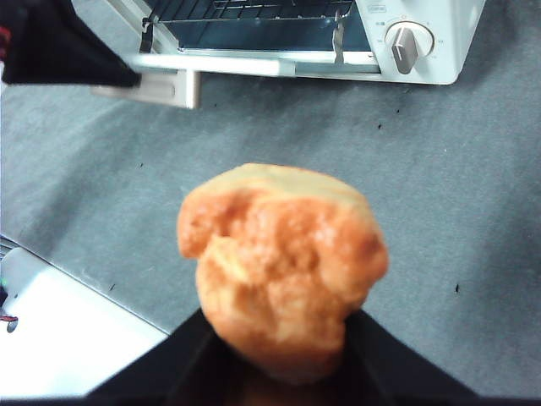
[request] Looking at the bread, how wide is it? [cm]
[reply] approximately 4.5 cm
